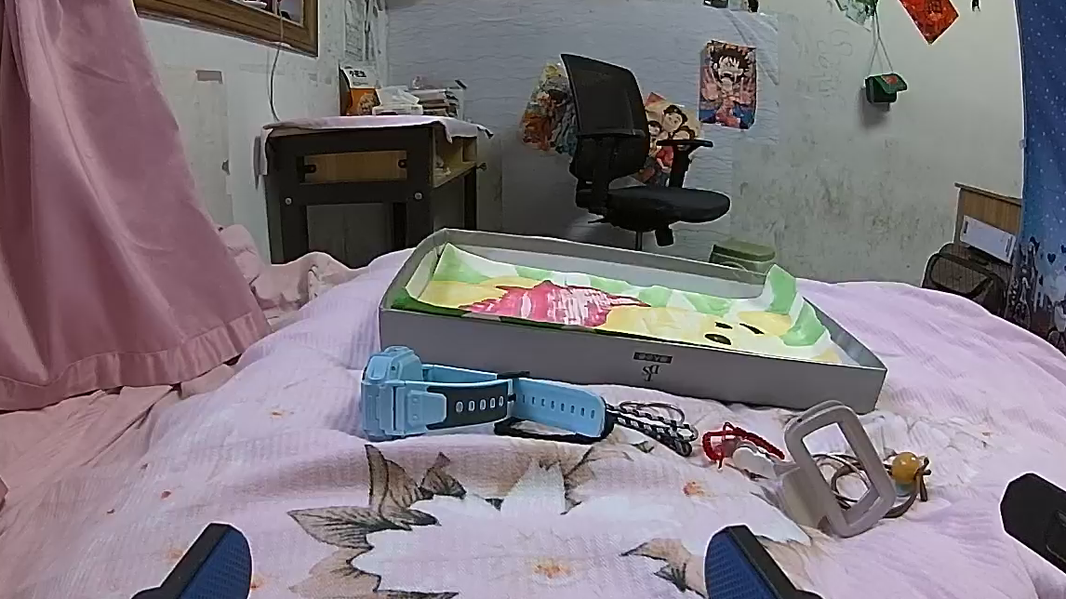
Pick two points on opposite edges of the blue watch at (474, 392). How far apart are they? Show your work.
Actual size: about 10.1 cm
Edge pixels: (361, 393), (591, 391)
Size in the image = sqrt((591 - 361)^2 + (393 - 391)^2) = 230 px
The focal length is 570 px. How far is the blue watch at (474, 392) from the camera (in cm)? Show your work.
Distance from the camera = focal length * actual size / size in the image = 570 * 10.1 / 230 = 25.0 cm
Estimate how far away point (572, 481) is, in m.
0.216
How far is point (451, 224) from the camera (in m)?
2.301
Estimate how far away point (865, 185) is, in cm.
205.4
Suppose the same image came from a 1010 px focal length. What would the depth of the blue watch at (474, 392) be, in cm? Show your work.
Distance from the camera = focal length * actual size / size in the image = 1010 * 10.1 / 230 = 44.4 cm
